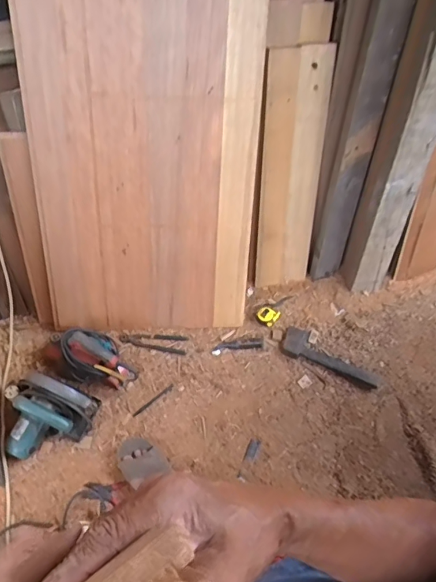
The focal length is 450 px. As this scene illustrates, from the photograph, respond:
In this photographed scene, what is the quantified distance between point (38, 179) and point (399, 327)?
125.3 cm

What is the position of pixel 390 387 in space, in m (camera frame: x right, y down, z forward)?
(0.547, 0.306, 1.426)

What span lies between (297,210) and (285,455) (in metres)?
0.758

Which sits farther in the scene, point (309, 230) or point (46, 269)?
point (309, 230)

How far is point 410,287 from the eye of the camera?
66.90 inches

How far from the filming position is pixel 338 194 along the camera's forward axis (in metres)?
1.396

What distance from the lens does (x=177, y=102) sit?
1143mm

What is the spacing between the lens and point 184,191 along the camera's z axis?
4.164 ft

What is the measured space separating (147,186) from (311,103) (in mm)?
501

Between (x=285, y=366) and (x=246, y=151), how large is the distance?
2.211ft

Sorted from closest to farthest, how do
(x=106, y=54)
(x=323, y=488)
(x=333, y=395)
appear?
(x=106, y=54)
(x=323, y=488)
(x=333, y=395)

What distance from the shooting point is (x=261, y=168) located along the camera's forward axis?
137.5cm

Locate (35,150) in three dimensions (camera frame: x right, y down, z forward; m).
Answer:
(-0.477, -0.366, 1.177)

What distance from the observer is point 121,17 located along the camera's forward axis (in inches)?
40.86

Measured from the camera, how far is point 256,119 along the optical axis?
114.6 cm

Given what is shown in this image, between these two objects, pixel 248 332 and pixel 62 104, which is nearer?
pixel 62 104

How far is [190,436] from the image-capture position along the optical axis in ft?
4.257

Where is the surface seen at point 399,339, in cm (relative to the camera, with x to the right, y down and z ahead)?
(62.7, 16.6, 155.3)

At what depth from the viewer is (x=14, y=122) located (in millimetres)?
1189

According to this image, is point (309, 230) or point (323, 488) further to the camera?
point (309, 230)

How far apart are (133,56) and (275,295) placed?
2.926 ft

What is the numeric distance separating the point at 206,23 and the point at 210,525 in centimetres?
108.6

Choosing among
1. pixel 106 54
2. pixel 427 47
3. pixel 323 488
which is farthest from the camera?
pixel 323 488
